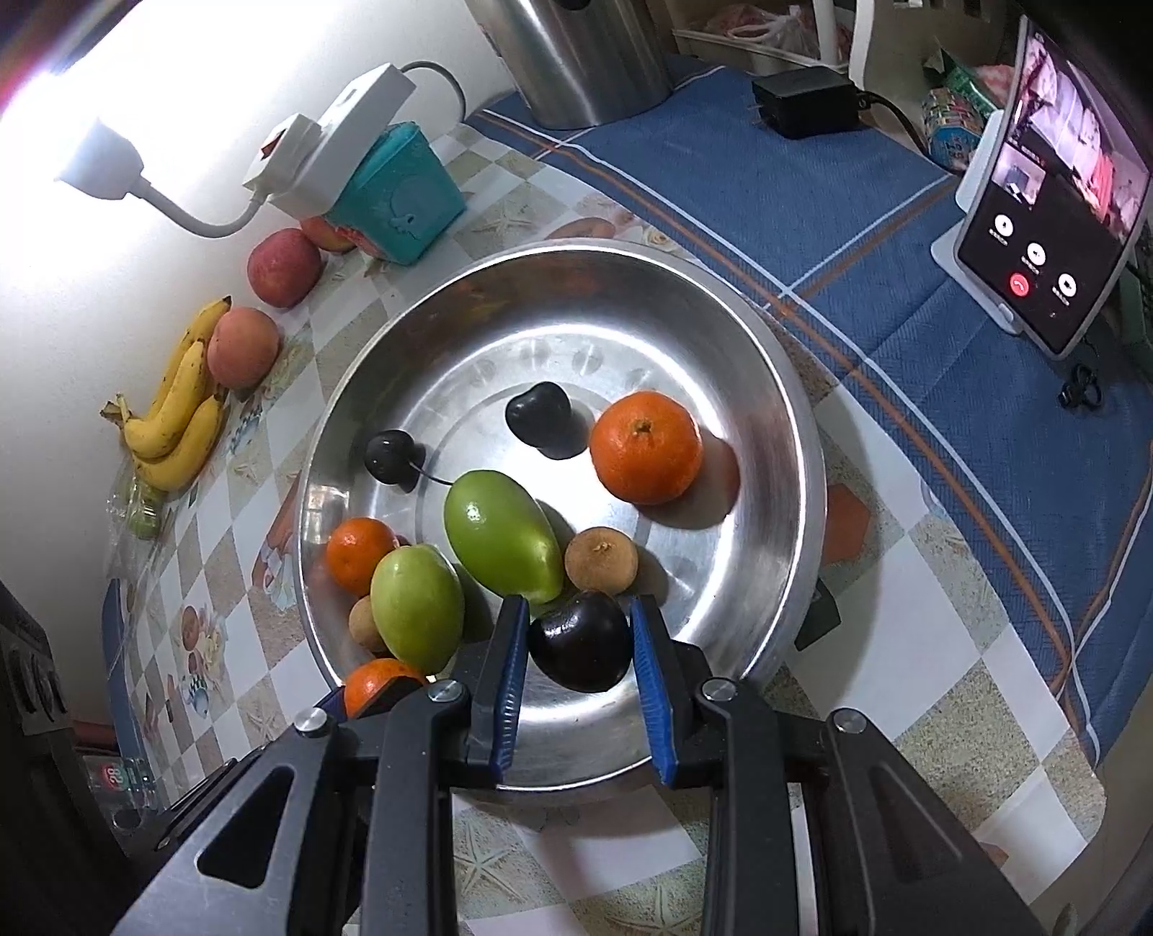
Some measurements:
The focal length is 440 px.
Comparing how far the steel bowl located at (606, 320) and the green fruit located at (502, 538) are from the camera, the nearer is the green fruit.
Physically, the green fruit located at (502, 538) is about 0.05m in length.
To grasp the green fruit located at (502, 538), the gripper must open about 0.04m.
